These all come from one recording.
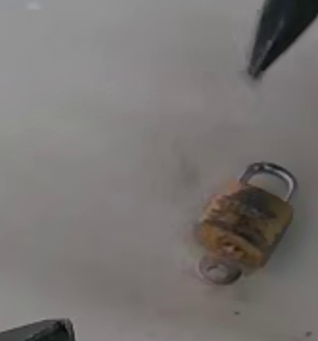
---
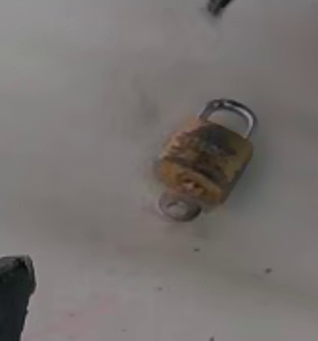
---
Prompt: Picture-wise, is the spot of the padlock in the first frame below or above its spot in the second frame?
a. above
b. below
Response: b

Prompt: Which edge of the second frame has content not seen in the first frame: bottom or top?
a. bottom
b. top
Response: a

